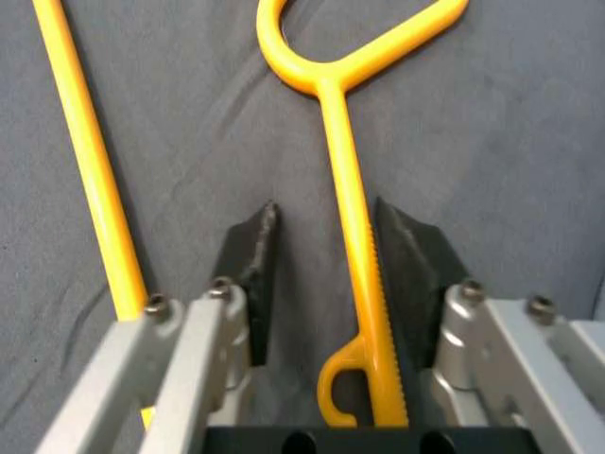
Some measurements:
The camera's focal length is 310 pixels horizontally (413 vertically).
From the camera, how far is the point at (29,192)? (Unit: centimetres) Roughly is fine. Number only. 14
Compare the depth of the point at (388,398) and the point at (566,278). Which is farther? point at (566,278)
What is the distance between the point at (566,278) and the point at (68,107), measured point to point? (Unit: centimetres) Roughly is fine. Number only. 24
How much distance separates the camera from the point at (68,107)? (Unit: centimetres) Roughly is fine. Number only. 14
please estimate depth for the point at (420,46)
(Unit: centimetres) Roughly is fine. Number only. 17
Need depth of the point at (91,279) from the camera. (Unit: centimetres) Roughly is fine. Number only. 14
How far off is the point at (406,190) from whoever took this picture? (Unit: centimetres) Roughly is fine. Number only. 15
